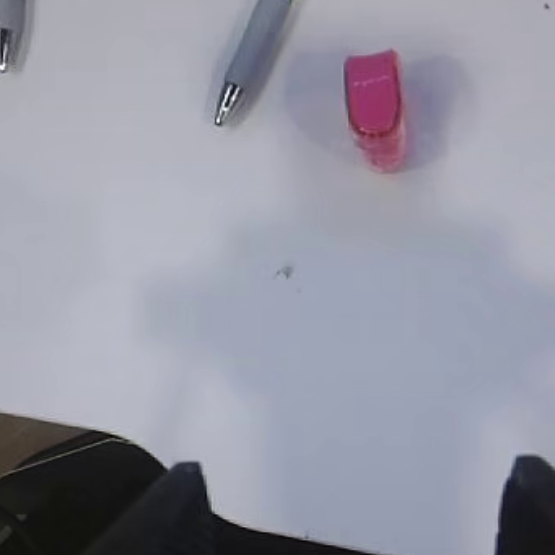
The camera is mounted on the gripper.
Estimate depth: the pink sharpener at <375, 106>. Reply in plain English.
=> In this image, the depth of the pink sharpener at <375, 106> is roughly 27.0 centimetres.
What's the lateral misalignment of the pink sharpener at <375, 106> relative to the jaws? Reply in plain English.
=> Seen from the wrist camera, the pink sharpener at <375, 106> is offset from the fingertips by 1.2 centimetres right.
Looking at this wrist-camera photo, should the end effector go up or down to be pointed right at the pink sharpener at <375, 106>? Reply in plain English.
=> Aiming the end effector at the pink sharpener at <375, 106> requires, in the camera image, a move up.
